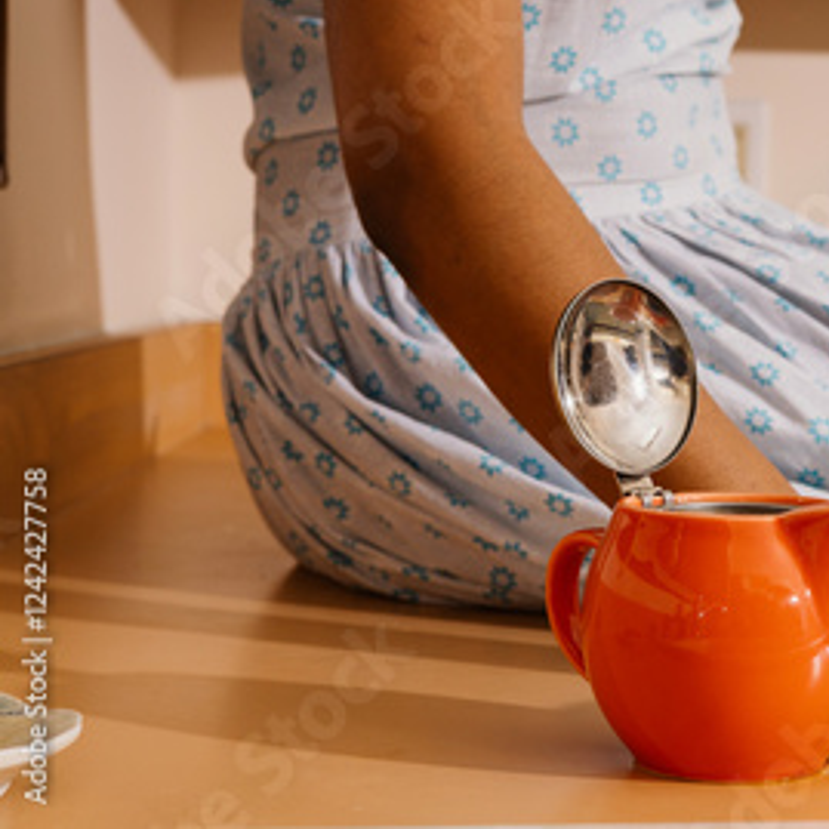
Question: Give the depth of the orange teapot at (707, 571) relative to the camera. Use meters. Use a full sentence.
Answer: The orange teapot at (707, 571) lies at roughly 0.95 m from the camera.

